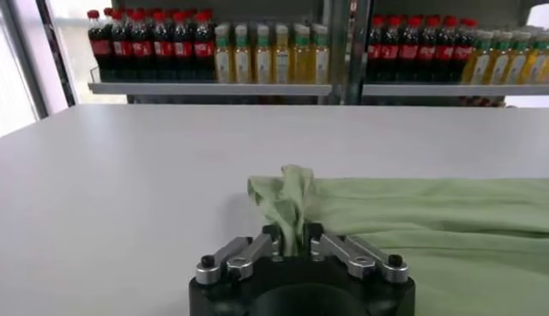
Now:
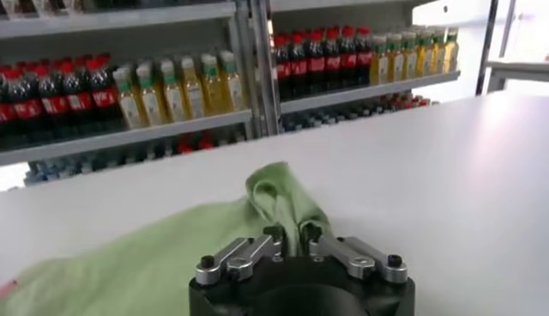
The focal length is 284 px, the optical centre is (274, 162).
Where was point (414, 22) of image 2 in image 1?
[530, 23]
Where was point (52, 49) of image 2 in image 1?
[166, 0]
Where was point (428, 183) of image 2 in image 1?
[522, 173]
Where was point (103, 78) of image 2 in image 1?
[206, 31]
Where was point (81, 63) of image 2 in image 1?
[188, 16]
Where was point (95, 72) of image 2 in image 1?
[200, 25]
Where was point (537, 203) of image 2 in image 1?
out of view
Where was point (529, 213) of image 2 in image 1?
out of view
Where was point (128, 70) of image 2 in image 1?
[227, 28]
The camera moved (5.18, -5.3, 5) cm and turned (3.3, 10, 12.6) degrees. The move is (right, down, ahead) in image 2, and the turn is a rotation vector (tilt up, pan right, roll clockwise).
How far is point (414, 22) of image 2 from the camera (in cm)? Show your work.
In image 1: (530, 23)
Lens distortion: small
Without the rotation = (530, 23) rotated by (-3.3, -10, -12.6) degrees = (419, 17)
Parallax in x = 419 - 414 = 5 px, too small to triangulate
Estimated depth ~ 154.0 cm
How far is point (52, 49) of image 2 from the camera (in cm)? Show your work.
In image 1: (166, 0)
Lens distortion: small
Without the rotation = (166, 0) rotated by (-3.3, -10, -12.6) degrees = (75, 41)
Parallax in x = 75 - 52 = 23 px
Pixels from centre = 75 - 274 = -199 px
Depth = (focal length * move right - pixels from centre * move ahead) / parallax = (284 * 5.18 - (-199) * 5) / 23 = (1471.12 - (-995)) / 23 = 2466.12 / 23 = 107.2 cm
